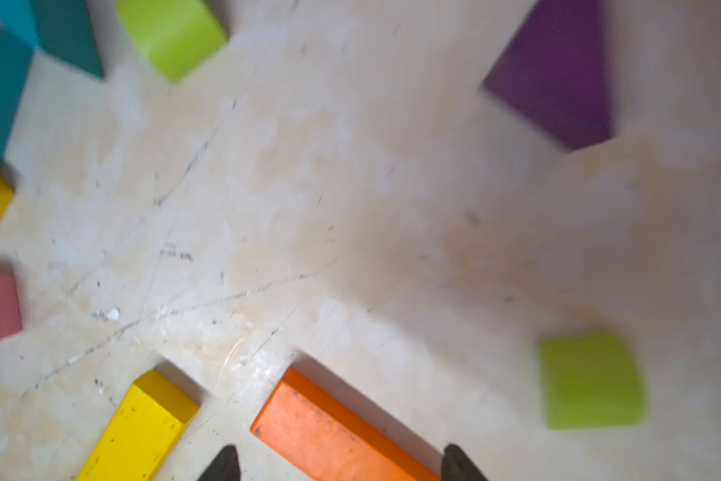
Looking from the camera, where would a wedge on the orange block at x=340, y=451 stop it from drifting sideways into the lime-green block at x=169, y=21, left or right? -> Left
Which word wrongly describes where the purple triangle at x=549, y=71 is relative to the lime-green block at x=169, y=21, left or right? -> Left
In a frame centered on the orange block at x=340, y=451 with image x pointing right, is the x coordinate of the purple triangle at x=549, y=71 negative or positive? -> Positive
